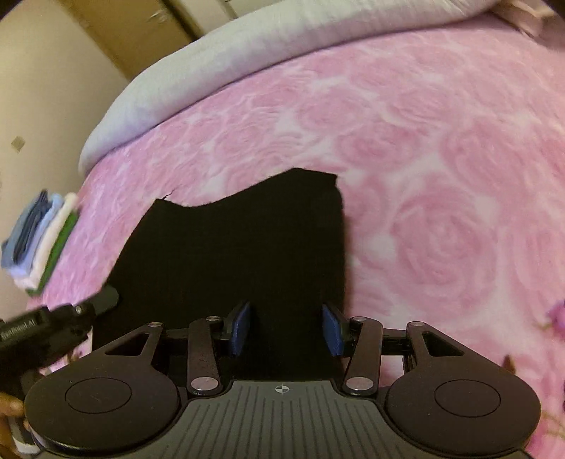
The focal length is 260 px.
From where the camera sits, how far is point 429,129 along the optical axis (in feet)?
0.83

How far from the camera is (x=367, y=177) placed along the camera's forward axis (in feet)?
0.84

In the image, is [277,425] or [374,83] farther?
[374,83]

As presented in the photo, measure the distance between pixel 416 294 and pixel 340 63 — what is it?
0.48 meters

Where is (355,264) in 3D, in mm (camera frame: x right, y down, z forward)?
(64, 16, 206)

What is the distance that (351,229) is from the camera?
22.3 centimetres

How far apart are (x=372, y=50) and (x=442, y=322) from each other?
0.54m

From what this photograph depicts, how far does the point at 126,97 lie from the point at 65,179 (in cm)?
127.9

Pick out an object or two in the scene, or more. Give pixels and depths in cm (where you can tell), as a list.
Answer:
- pale grey duvet [212,57]: 55.3 cm
- black garment [240,247]
- pink rose blanket [441,159]: 22.4 cm

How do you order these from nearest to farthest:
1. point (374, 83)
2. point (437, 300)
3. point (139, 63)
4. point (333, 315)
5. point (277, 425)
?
1. point (277, 425)
2. point (333, 315)
3. point (437, 300)
4. point (374, 83)
5. point (139, 63)

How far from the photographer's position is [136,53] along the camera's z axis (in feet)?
4.99

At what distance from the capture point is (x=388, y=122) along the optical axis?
0.29 m

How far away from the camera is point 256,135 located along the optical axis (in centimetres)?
40.3

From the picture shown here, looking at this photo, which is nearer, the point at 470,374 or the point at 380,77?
the point at 470,374

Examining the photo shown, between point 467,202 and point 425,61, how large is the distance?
1.088 feet

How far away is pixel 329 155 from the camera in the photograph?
12.00 inches

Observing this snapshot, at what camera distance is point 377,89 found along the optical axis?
13.32 inches

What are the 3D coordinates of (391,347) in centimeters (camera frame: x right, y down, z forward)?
(4.1, 3.7, 8.3)
